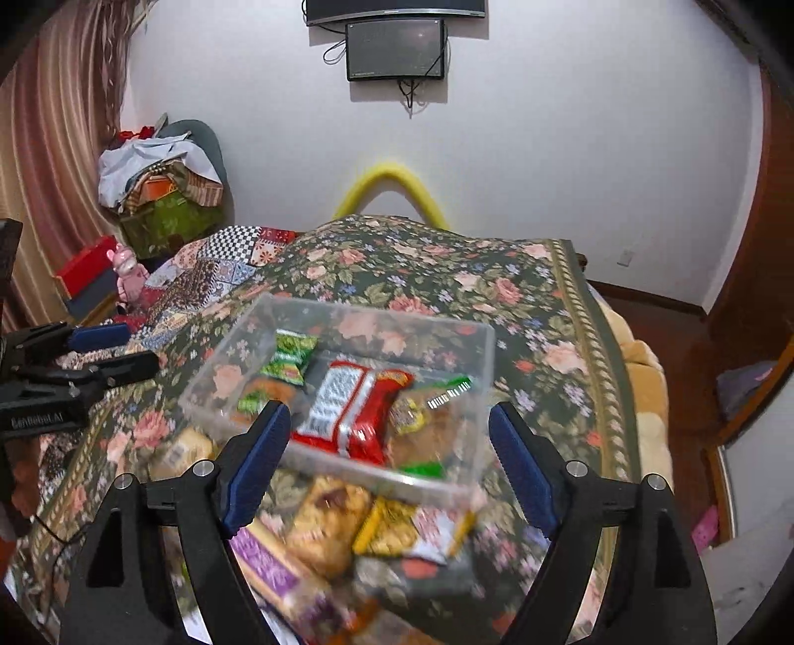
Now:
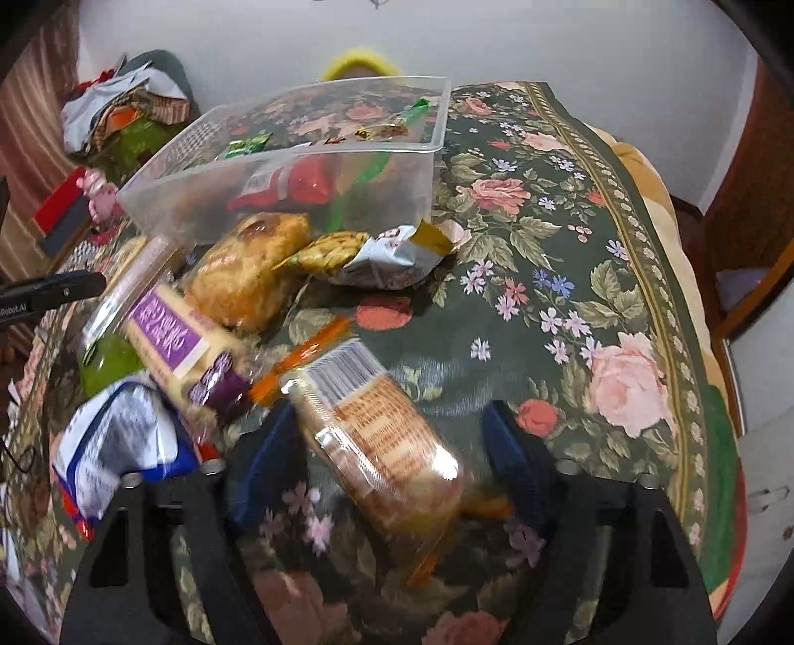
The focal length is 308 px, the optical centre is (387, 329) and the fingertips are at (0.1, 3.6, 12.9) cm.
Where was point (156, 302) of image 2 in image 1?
[247, 535]
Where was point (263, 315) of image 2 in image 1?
[343, 569]
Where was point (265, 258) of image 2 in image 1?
[344, 536]
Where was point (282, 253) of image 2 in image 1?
[355, 531]
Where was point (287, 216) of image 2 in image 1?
[352, 488]
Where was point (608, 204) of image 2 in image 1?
[602, 443]
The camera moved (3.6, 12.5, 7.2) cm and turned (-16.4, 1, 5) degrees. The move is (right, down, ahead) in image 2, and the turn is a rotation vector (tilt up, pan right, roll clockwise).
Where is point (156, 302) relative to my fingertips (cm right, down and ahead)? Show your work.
Same point in image 1: (247, 535)
Lens distortion: too large to triangulate
Depth by eye ≈ 14.3 cm
Right of the camera ≈ -13.7 cm
Down from the camera ≈ -1.6 cm
From the fingertips = (right, down, depth) − fingertips = (-13.7, -1.6, 14.3) − (0.1, 3.6, 12.9) = (-13.8, -5.2, 1.4) cm
Between the fingers? no
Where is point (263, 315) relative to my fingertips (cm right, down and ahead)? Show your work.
Same point in image 1: (343, 569)
Lens distortion: too large to triangulate
Depth by eye ≈ 13.7 cm
Right of the camera ≈ -5.9 cm
Down from the camera ≈ -0.7 cm
From the fingertips = (right, down, depth) − fingertips = (-5.9, -0.7, 13.7) − (0.1, 3.6, 12.9) = (-6.0, -4.3, 0.8) cm
Between the fingers? no
